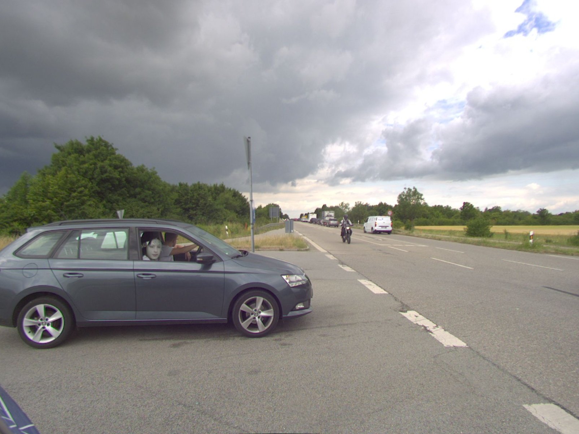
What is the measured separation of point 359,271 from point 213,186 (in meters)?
52.4

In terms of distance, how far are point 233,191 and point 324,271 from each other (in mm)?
49683

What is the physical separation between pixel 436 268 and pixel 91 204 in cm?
2981

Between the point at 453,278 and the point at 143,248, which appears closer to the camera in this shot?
the point at 143,248

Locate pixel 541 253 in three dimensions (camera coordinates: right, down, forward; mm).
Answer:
(12635, 1765, 18322)

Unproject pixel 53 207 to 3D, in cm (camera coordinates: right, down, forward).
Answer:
(-1948, -73, 2950)

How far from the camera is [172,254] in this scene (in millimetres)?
5287

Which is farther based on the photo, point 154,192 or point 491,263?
point 154,192

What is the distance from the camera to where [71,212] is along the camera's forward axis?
30.8 metres

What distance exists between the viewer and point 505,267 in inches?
471

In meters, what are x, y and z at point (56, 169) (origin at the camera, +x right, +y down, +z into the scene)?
(-22.17, -4.46, 34.01)

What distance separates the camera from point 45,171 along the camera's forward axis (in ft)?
115

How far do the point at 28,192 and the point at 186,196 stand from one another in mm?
17264

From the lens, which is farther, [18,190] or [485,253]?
[18,190]

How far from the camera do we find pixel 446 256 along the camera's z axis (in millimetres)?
15379

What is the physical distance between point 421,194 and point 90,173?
44755 millimetres

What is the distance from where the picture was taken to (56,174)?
110 feet

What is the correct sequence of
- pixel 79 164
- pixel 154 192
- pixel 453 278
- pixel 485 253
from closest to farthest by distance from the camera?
pixel 453 278 → pixel 485 253 → pixel 79 164 → pixel 154 192

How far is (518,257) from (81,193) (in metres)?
32.7

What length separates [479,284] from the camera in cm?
832

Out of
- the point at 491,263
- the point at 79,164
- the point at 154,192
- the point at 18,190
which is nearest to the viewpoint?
the point at 491,263

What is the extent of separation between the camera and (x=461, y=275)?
9.72 meters

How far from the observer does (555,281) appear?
9.07 metres
